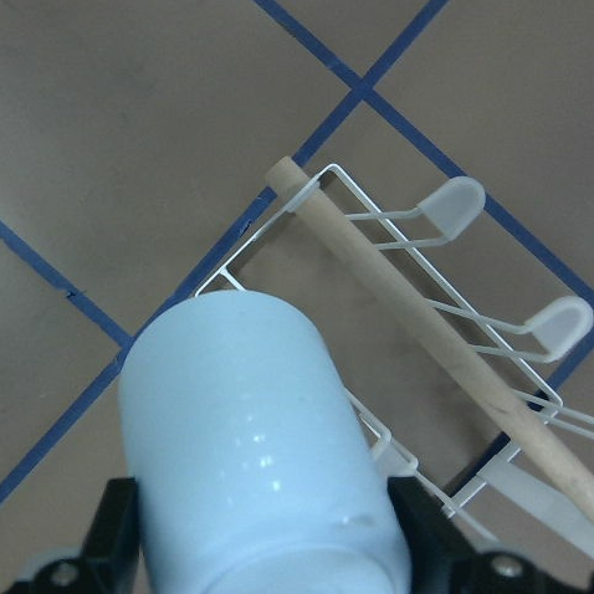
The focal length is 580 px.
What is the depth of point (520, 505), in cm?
38.1
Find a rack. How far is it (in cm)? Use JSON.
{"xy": [454, 208], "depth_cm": 24.4}
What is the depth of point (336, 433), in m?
0.150
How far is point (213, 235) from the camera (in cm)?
39.7
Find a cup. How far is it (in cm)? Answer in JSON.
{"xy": [254, 445], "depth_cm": 14.2}
